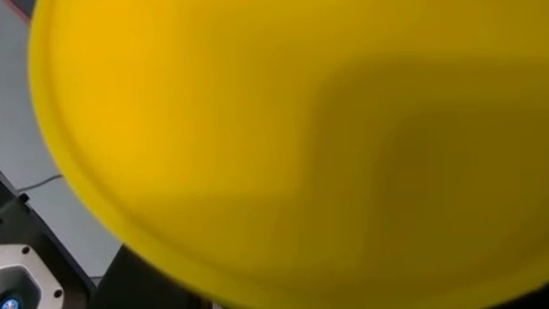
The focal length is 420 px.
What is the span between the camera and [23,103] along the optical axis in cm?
146.7

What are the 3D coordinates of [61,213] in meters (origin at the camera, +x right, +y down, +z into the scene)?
(-0.659, 0.181, 1.305)

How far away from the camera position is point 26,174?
1.358 m

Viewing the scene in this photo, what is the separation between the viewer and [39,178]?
134.7cm

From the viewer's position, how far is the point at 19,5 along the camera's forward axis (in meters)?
1.592

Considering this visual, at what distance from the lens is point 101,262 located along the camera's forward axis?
1.233m

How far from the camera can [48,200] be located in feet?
4.357

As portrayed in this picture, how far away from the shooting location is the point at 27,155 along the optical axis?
4.545 ft

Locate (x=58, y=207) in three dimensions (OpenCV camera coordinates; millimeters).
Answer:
(-671, 166, 1312)

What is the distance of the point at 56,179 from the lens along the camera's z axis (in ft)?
4.423

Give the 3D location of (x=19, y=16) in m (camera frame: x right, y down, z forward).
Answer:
(-1.003, -0.546, 1.622)

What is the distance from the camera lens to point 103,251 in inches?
48.91
